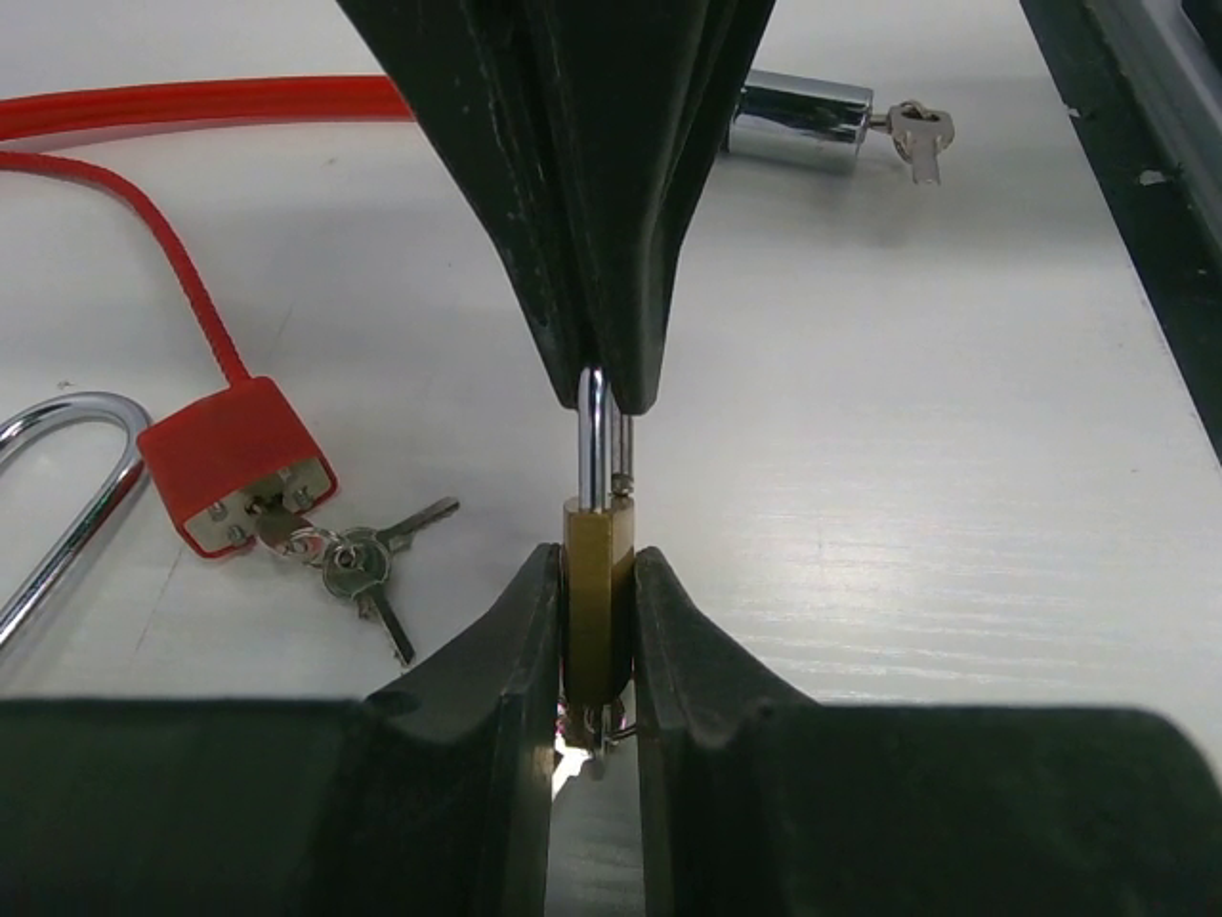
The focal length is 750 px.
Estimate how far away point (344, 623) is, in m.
0.158
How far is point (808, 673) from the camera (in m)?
0.148
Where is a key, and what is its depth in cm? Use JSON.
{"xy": [923, 132], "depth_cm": 21.2}
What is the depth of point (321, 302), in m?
0.213
